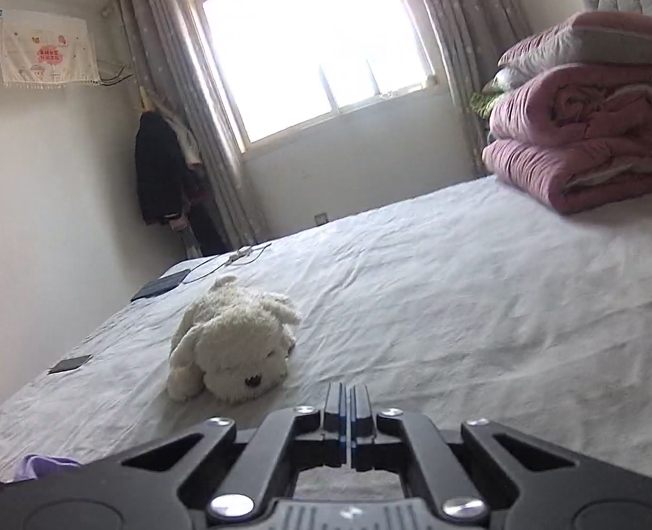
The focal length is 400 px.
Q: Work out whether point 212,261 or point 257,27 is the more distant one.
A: point 257,27
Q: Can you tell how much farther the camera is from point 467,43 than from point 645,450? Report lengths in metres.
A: ~1.73 m
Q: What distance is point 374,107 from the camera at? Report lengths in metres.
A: ~2.35 m
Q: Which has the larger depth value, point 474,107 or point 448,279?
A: point 474,107
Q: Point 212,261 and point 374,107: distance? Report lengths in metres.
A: ~1.42 m
